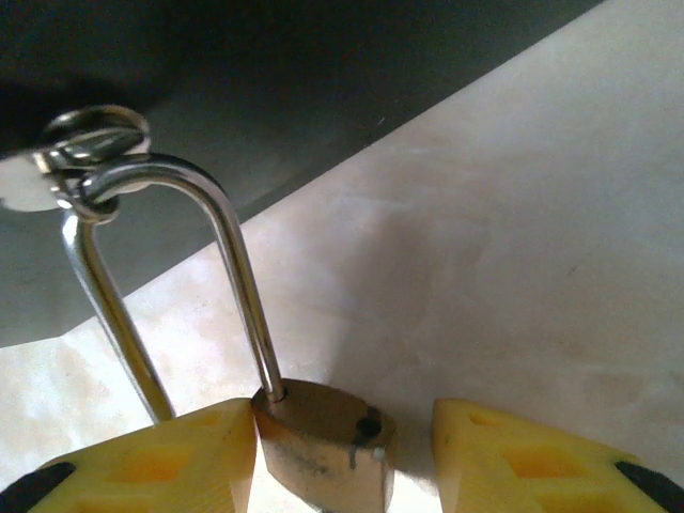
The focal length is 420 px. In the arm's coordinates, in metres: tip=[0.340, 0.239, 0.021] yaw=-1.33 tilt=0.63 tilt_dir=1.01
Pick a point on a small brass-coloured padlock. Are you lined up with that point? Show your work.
Small brass-coloured padlock: at (323, 450)
Going straight down, the gripper lands at: (345, 419)
Gap right in the image: about 0.002 m
Gap up in the image: about -0.001 m
Image right, in the arm's axes = (cos(yaw), sin(yaw)) = (cos(-1.33), sin(-1.33)) = (0.238, -0.971)
Image up, in the arm's axes = (-sin(yaw), cos(yaw)) = (0.971, 0.238)
Move = gap right * image right + gap up * image up = 0.002 * (0.238, -0.971) + (-0.001) * (0.971, 0.238) = (0.000, -0.002) m
Target = tip + move = (0.340, 0.239) + (0.000, -0.002) = (0.340, 0.237) m
Length of the move = sqrt(0.000^2 + (-0.002)^2) = 0.002 m
Lined up (within 0.02 m)? 0.002 < 0.02, so yes
